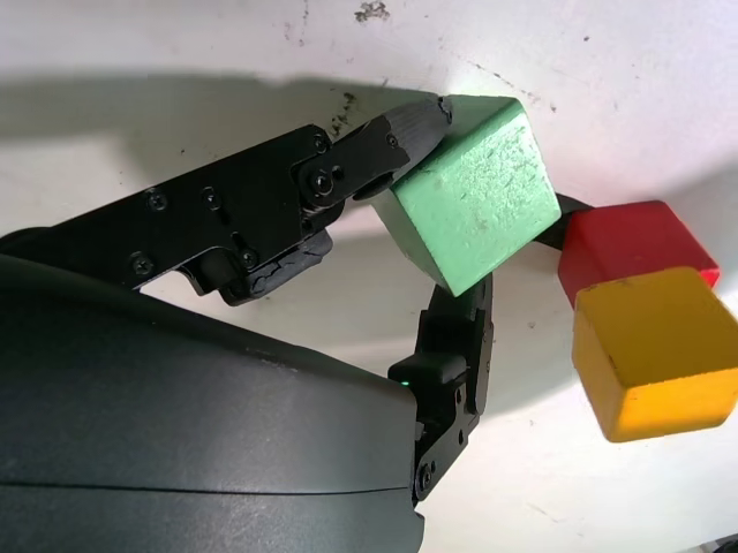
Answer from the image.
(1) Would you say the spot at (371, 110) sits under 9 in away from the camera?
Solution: yes
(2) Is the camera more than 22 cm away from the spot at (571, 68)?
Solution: no
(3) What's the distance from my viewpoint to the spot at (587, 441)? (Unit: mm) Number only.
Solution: 409
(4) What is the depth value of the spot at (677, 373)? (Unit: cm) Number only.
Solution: 15.1
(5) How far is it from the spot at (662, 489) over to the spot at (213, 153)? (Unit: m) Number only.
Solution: 0.575
